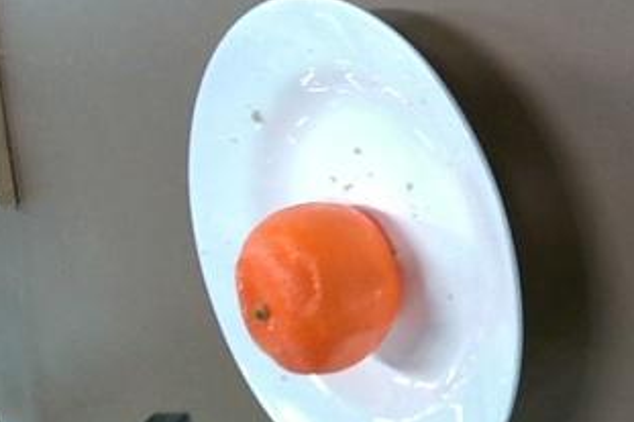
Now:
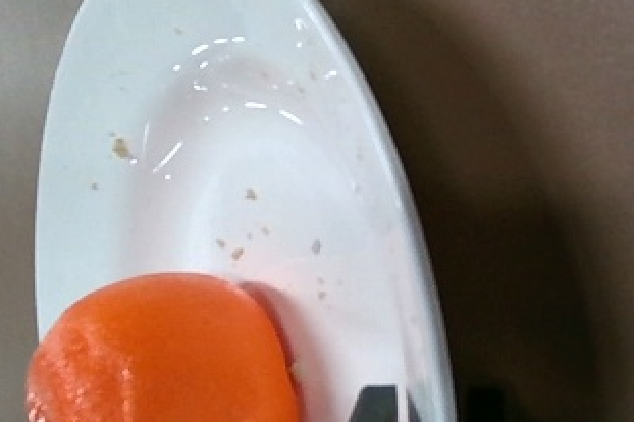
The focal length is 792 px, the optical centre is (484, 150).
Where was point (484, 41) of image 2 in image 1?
[516, 81]
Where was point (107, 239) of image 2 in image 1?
[244, 174]
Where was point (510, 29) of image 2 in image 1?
[532, 77]
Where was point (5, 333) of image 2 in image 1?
[108, 227]
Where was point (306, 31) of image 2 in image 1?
[416, 77]
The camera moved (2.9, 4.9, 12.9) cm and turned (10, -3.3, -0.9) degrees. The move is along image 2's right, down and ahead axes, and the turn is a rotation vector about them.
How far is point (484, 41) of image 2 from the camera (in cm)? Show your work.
Match in image 1: (516, 81)
Lens distortion: small
Corrected for the turn = (516, 81) rotated by (-10, 3.3, 0.9) degrees = (562, 220)
Shift in y = 220 − 41 = 179 px
Pixels from centre = 220 − 150 = 70 px
Depth = (focal length × move down − pixels from centre × move ahead) / shift = (792 × 4.9 − 70 × 12.9) / 179 = (3880.8 − 903) / 179 = 2977.8 / 179 = 16.6 cm
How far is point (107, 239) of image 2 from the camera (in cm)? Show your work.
Match in image 1: (244, 174)
Lens distortion: small
Corrected for the turn = (244, 174) rotated by (-10, 3.3, 0.9) degrees = (287, 310)
Shift in x = 287 − 107 = 180 px
Pixels from centre = 287 − 484 = -197 px
Depth = (focal length × move right − pixels from centre × move ahead) / shift = (792 × 2.9 − (-197) × 12.9) / 180 = (2296.8 − (-2541.3)) / 180 = 4838.1 / 180 = 26.9 cm
